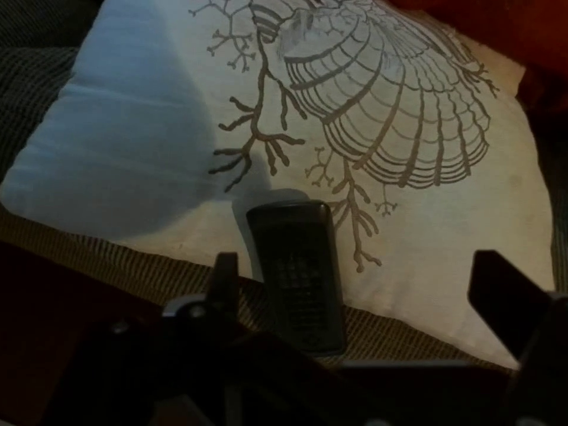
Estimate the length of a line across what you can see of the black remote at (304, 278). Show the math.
Real span ≈ 5.1 cm
Edge pixels: (264, 284), (338, 274)
Apparent span = √((338 − 264)² + (284 − 274)²) = 75 px
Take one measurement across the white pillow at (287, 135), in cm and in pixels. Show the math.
Real span ≈ 37.5 cm
Edge pixels: (73, 70), (552, 217)
Apparent span = √((552 − 73)² + (217 − 70)²) = 501 px
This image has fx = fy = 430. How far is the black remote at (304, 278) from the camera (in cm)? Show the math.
Distance from the camera = focal length × real span ÷ apparent span = 430 × 5.1 ÷ 75 = 29.2 cm
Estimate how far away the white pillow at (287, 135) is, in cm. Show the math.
Distance from the camera = focal length × real span ÷ apparent span = 430 × 37.5 ÷ 501 = 32.2 cm
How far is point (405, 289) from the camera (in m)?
0.310
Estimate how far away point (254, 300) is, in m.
0.369
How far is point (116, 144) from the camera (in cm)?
27.4
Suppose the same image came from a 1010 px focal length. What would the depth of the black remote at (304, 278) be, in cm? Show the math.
Distance from the camera = focal length × real span ÷ apparent span = 1010 × 5.1 ÷ 75 = 68.7 cm
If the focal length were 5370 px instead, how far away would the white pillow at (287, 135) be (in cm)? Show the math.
Distance from the camera = focal length × real span ÷ apparent span = 5370 × 37.5 ÷ 501 = 401.9 cm
